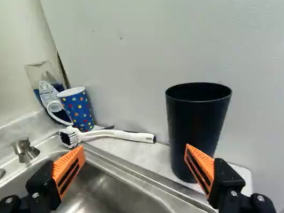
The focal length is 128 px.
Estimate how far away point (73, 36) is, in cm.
35.4
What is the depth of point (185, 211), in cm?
20.4
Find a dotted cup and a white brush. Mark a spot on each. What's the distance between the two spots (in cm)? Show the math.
Dotted cup: at (76, 109), depth ≈ 39.6 cm
White brush: at (118, 135), depth ≈ 38.0 cm
Difference in the image plane ≈ 15.5 cm
Depth difference = 39.6 − 38.0 = 1.6 cm
Total distance = √(difference in the image plane² + depth difference²) = √(15.5² + 1.6²) = 15.6 cm
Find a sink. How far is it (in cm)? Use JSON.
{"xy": [113, 211], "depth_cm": 36.7}
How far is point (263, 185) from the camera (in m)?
0.247
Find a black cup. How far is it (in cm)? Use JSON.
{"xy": [195, 120], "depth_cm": 16.7}
